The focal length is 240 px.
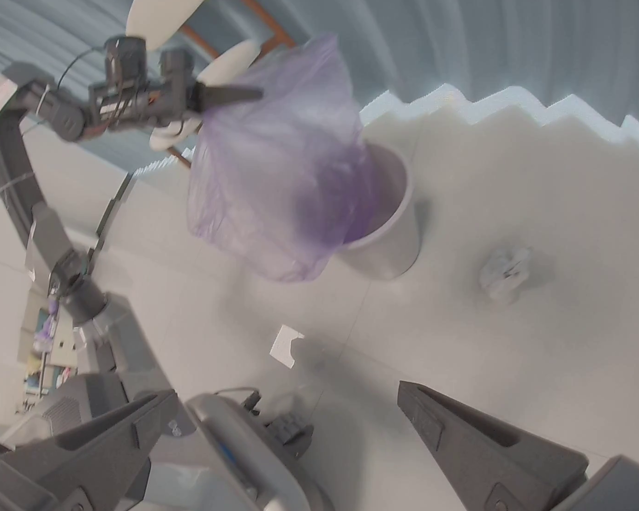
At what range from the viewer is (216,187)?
0.258 metres

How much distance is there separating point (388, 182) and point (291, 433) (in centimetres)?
52.4

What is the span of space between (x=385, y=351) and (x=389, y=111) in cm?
77.3

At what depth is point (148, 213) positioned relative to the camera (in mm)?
1729

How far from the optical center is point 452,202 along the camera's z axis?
0.547m

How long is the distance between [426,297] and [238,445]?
45.6 cm

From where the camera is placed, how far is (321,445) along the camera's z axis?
0.449 m

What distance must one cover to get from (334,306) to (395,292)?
0.501ft

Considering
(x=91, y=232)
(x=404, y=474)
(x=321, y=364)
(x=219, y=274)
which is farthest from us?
(x=91, y=232)

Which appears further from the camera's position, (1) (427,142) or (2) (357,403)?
(1) (427,142)

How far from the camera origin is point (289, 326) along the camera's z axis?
0.624 meters

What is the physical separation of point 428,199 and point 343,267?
0.910ft

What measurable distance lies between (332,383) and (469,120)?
0.812 metres

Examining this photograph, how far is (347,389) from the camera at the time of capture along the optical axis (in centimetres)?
48.6

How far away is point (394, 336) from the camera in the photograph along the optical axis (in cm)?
49.0

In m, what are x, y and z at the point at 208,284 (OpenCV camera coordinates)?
(-0.443, 0.113, 0.883)

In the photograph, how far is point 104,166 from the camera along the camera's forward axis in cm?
250.5

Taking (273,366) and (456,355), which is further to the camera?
(273,366)

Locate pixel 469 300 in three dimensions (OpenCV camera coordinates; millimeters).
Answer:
(309, 87, 448)

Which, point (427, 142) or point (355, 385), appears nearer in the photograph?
point (355, 385)

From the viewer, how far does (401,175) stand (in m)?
0.396

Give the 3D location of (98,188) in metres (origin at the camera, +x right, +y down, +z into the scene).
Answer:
(-3.163, -1.068, 2.537)

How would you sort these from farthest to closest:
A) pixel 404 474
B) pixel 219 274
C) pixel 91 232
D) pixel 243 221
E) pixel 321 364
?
pixel 91 232 → pixel 219 274 → pixel 321 364 → pixel 404 474 → pixel 243 221
